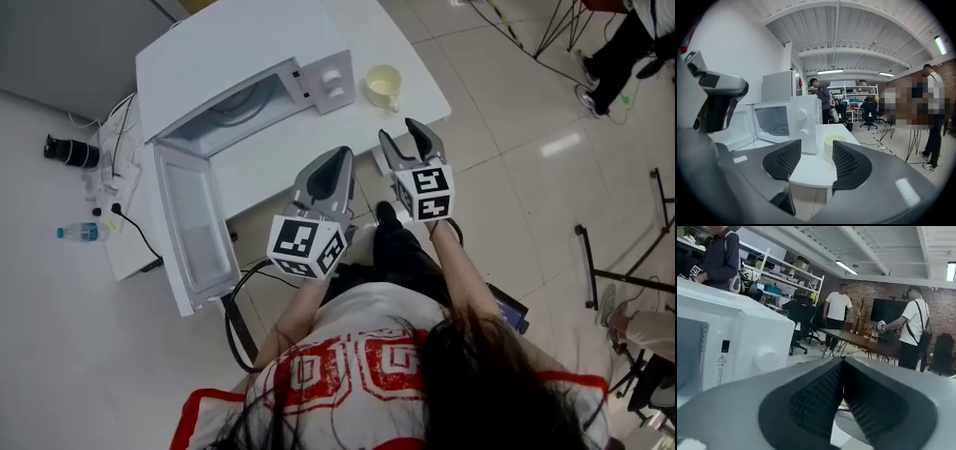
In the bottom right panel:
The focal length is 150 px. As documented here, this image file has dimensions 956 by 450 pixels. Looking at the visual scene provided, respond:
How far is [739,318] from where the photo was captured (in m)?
0.223

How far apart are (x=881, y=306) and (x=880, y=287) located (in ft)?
2.133

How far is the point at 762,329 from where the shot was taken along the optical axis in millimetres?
236

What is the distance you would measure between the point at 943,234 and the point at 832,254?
10.600 feet

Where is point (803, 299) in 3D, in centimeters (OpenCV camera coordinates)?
(-27.1, -70.8, 273.6)

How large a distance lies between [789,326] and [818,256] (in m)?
4.575

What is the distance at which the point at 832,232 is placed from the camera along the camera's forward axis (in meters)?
2.845

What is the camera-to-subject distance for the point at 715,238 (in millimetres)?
930

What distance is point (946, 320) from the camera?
297.5 centimetres

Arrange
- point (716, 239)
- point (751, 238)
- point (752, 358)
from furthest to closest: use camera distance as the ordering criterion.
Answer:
point (751, 238), point (716, 239), point (752, 358)

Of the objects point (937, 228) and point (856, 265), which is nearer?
point (937, 228)

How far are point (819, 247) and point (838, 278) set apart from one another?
4.313 ft

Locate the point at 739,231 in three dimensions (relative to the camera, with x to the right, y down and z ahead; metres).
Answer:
(-2.158, -2.526, 2.966)

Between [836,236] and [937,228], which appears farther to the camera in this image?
[836,236]

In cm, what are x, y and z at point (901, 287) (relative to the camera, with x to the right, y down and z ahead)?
(245.8, -136.3, 356.9)

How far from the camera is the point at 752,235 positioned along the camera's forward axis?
319.8cm

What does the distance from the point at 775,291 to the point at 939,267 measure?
4292 millimetres

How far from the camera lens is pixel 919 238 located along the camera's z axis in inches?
66.37

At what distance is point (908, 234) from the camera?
1946 millimetres

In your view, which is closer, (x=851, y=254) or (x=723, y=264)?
(x=723, y=264)

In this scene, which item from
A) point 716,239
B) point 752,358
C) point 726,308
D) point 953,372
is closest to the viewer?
point 726,308

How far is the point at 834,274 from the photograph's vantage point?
469.4 cm

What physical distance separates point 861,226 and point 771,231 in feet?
7.658
